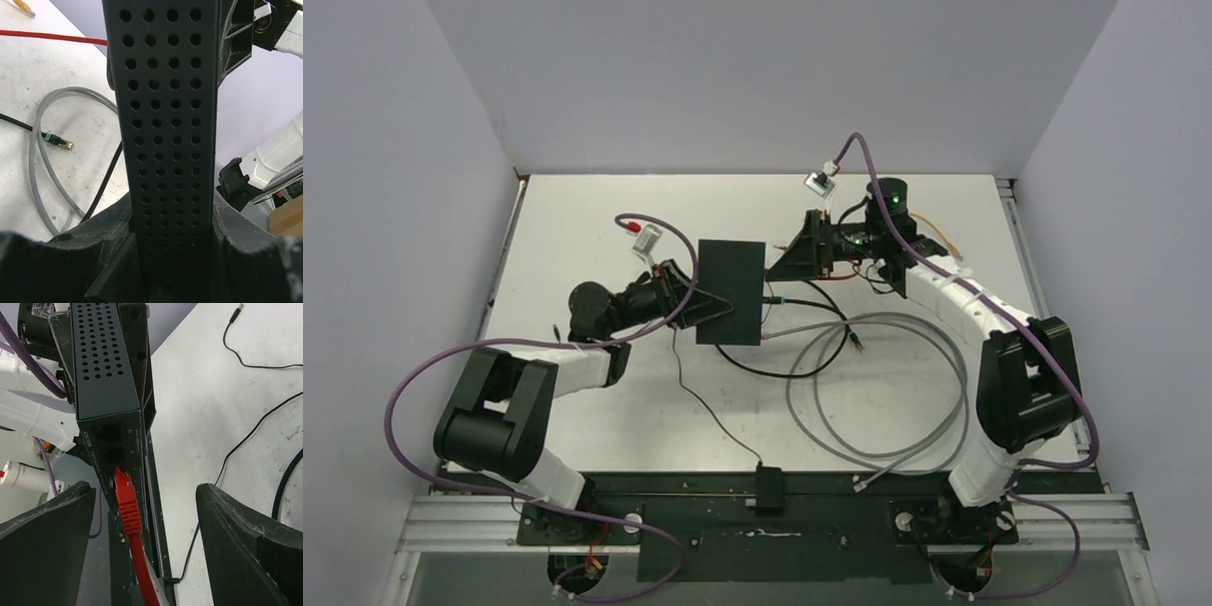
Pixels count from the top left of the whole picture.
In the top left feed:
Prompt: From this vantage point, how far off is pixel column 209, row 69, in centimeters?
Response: 7.1 centimeters

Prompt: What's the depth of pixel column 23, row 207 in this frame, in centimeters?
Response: 33.9 centimeters

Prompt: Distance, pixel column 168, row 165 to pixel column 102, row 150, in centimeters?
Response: 42.6 centimeters

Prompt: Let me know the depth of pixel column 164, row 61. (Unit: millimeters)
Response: 71 millimeters

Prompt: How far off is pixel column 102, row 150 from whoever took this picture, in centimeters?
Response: 50.1 centimeters

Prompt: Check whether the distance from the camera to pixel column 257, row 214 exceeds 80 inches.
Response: no

